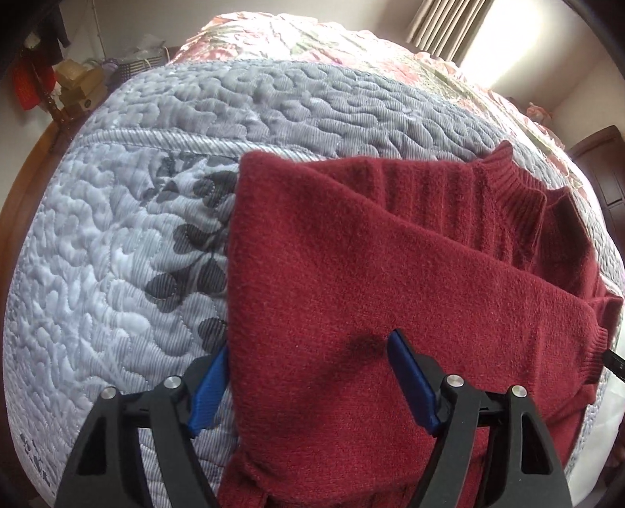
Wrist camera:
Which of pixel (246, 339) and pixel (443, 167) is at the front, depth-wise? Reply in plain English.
It looks like pixel (246, 339) is nearer.
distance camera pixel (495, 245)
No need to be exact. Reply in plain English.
About 14 cm.
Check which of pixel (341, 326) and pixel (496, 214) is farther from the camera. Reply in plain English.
That's pixel (496, 214).
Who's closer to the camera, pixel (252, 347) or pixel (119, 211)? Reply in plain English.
It looks like pixel (252, 347) is nearer.
